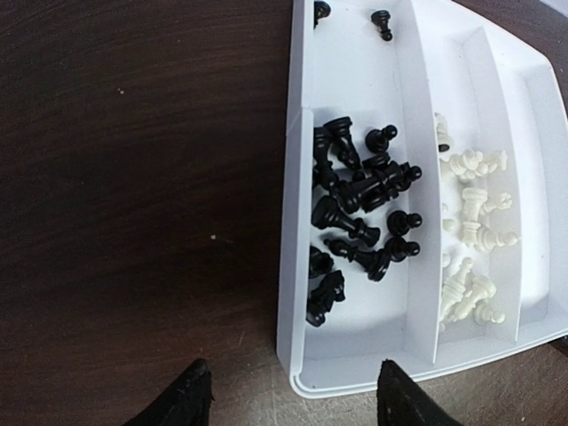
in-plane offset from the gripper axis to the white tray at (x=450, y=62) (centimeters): 13 right, 13 up
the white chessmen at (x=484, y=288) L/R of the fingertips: right
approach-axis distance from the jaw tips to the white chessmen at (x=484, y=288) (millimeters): 79
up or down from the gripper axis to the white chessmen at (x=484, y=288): down
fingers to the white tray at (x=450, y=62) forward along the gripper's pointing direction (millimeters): 181
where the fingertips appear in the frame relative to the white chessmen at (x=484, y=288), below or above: below
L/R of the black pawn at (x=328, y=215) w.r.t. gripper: right
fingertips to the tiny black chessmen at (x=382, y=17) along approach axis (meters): 0.17
